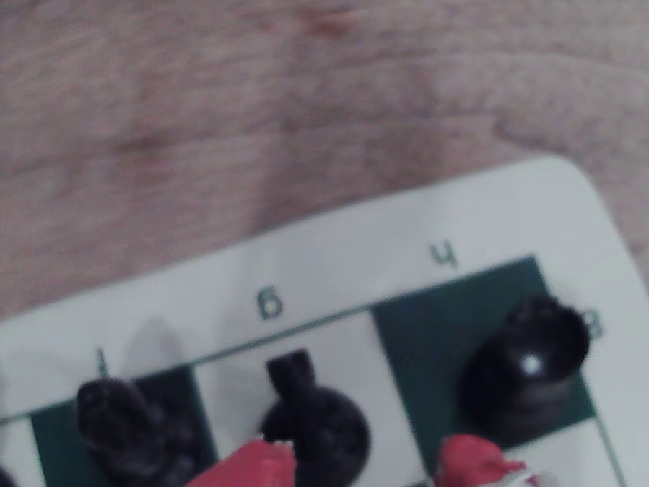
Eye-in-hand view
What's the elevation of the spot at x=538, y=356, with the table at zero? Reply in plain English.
The spot at x=538, y=356 is 37 millimeters above the table.
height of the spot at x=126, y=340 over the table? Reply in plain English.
Measured up from the table, the spot at x=126, y=340 is at 0 millimeters.
